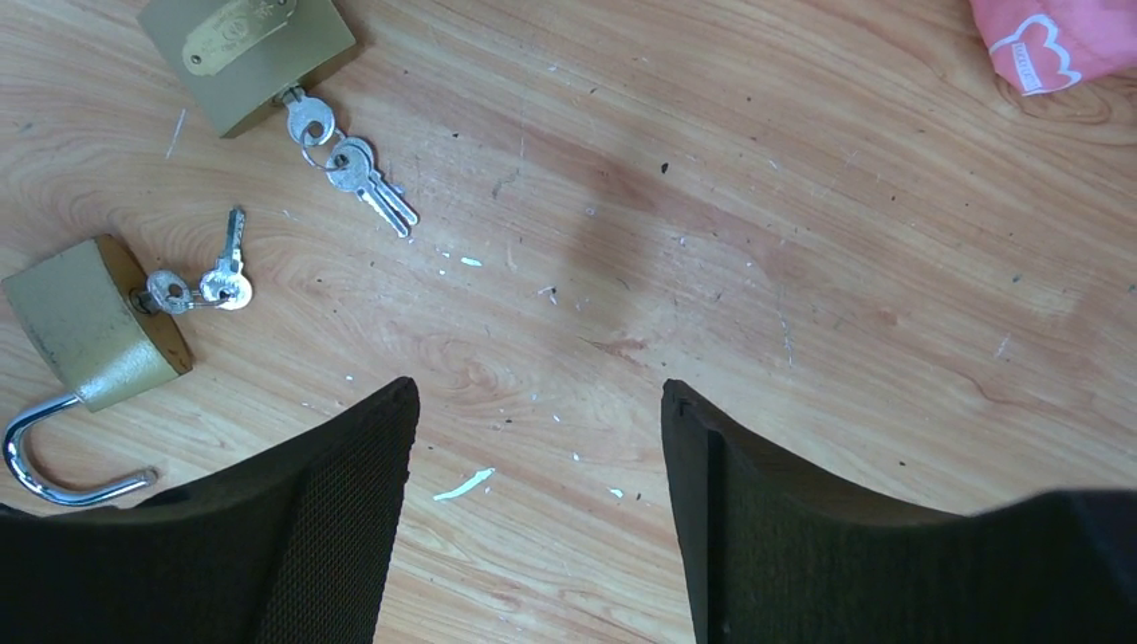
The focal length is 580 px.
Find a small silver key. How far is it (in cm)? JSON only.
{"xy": [310, 113], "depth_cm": 22.8}
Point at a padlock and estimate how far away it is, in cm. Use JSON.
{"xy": [247, 47], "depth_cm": 22.5}
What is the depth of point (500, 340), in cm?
25.3
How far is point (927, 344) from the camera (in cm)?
24.5
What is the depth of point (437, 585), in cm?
28.9
